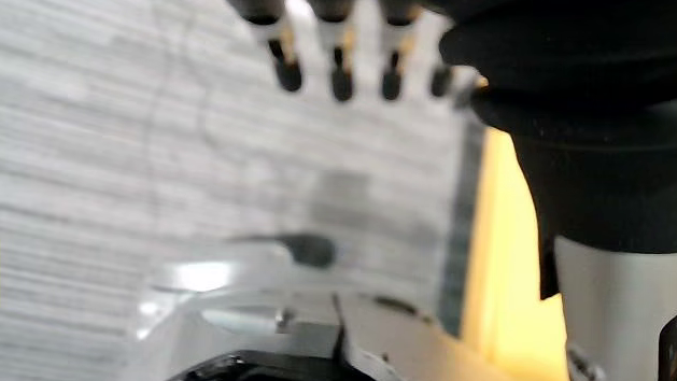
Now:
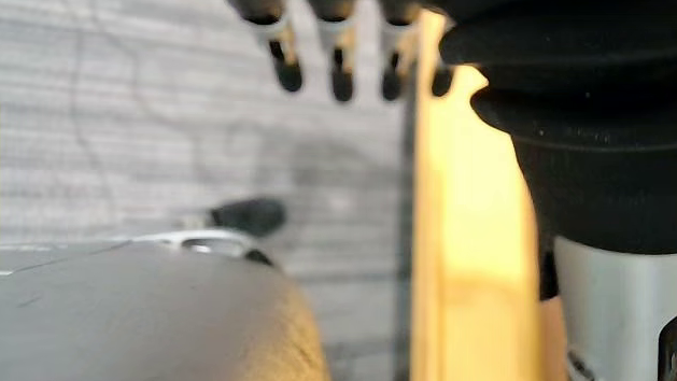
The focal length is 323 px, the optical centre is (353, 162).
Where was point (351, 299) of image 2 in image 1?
hidden
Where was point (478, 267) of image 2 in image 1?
[531, 350]
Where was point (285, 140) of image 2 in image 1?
[346, 182]
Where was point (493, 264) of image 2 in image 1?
[547, 349]
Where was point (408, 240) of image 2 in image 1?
[449, 303]
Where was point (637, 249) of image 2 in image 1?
on the gripper
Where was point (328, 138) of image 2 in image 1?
[386, 186]
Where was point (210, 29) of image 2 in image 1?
hidden
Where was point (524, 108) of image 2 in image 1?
on the gripper
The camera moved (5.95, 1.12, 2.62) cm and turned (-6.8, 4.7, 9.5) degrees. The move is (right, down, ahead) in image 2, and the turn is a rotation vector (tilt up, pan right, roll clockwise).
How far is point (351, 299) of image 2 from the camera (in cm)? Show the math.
Match in image 1: hidden, so can't triangulate
Depth by eye ≈ 57.7 cm
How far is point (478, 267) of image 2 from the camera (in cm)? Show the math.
Match in image 1: (531, 350)
Lens distortion: small
Corrected for the turn = (531, 350) rotated by (6.8, -4.7, -9.5) degrees = (512, 269)
Shift in x = 512 - 478 = 34 px
Pixels from centre = 512 - 353 = 159 px
Depth = (focal length * move right - pixels from centre * move ahead) / shift = (323 * 5.95 - 159 * 2.62) / 34 = (1921.85 - 416.58) / 34 = 1505.27 / 34 = 44.3 cm
